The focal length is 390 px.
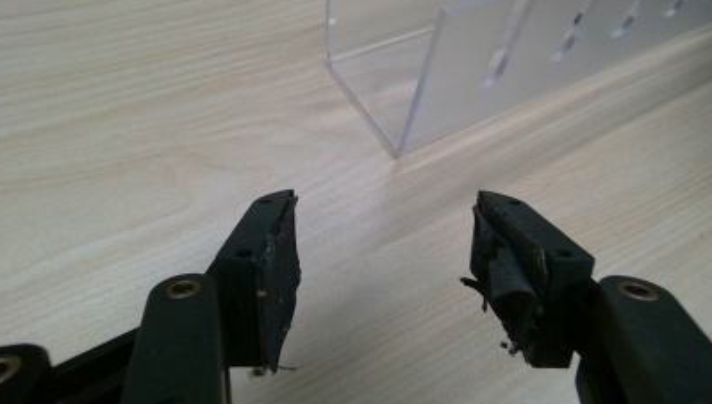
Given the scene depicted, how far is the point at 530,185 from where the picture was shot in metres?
0.178

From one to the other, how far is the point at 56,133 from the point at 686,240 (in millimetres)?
282

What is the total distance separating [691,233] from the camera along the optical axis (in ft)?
0.565

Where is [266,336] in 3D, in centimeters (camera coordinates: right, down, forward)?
(-1.7, 2.6, 7.3)

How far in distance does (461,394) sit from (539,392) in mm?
28

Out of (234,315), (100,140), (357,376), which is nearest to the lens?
(234,315)

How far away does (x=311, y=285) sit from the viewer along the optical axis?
0.145 meters

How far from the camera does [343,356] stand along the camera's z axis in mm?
135

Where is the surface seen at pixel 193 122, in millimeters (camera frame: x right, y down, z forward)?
(-75, -37, 178)

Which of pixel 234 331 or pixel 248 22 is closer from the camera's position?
pixel 234 331

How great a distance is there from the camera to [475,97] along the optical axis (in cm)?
17.0

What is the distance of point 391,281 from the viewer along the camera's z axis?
0.149 m

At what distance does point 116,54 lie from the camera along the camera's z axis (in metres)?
0.197

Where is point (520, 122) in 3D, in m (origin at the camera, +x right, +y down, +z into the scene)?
(0.084, -0.040, 0.197)

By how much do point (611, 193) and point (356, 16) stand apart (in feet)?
0.479

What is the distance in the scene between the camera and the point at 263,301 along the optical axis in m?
0.072

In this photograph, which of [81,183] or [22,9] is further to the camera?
[22,9]

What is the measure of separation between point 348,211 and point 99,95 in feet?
0.436

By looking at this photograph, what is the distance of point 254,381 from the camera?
128mm

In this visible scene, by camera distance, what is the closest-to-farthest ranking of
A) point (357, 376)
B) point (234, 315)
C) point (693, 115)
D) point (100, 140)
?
point (234, 315)
point (357, 376)
point (100, 140)
point (693, 115)

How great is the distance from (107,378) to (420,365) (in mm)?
100

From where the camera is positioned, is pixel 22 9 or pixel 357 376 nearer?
pixel 357 376
